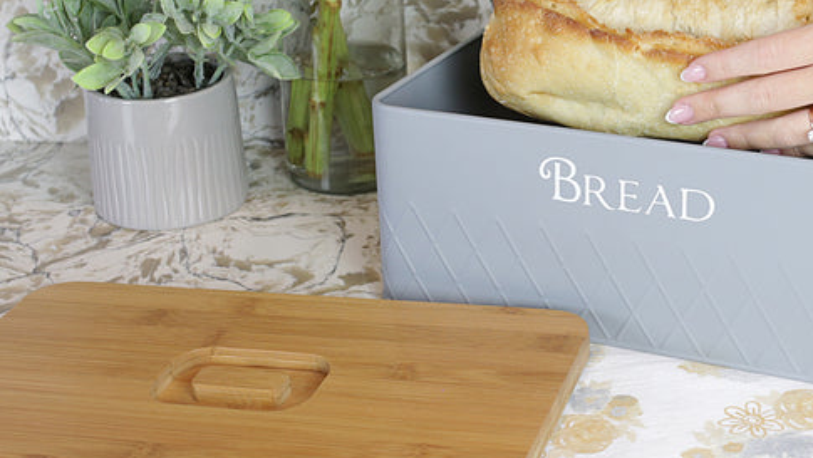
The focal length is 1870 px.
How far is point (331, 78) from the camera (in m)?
1.164
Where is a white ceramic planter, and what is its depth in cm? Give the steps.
Position in the image: (166, 158)
Edges: (91, 166), (243, 150)
Span in pixels = sqrt((243 - 91)^2 + (166 - 150)^2) = 153 px
Actual span ≈ 9.4 cm
Distance from the camera = focal length * actual span / span in pixels = 1870 * 9.4 / 153 = 114.9 cm
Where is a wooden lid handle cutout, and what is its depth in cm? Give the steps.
Position in the image: (242, 378)
Edges: (156, 383), (327, 373)
Span in pixels = sqrt((327 - 156)^2 + (383 - 373)^2) = 171 px
Actual span ≈ 8.8 cm
Distance from the camera = focal length * actual span / span in pixels = 1870 * 8.8 / 171 = 96.2 cm
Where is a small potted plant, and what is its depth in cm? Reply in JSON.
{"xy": [160, 61], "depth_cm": 114.8}
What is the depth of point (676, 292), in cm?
97.4
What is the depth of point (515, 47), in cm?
101.3
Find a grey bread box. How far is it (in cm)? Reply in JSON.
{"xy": [681, 235], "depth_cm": 95.9}
